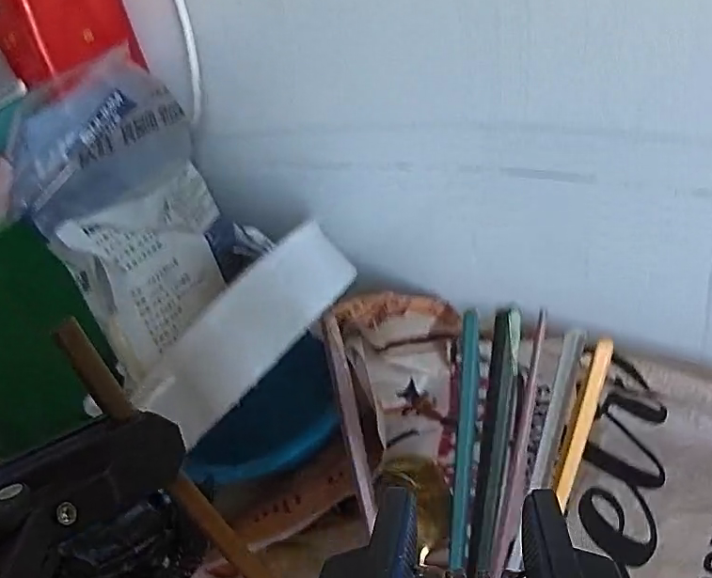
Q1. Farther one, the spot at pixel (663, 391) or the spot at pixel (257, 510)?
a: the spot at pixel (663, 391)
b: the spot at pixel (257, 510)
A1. b

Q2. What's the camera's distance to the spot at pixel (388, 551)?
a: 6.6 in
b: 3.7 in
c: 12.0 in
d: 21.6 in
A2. b

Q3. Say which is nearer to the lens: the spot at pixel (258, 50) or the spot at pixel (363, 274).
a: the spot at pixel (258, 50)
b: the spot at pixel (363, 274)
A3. a

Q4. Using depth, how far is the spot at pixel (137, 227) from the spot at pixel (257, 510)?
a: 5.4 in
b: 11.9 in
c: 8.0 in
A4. c

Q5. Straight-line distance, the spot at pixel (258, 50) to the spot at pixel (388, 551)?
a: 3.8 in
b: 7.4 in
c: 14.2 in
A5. c

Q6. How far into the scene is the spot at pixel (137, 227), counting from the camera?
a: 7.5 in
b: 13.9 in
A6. b

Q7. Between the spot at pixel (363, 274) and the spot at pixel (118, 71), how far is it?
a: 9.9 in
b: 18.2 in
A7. a

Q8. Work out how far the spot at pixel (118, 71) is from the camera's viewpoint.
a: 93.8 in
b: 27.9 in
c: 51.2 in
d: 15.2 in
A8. d

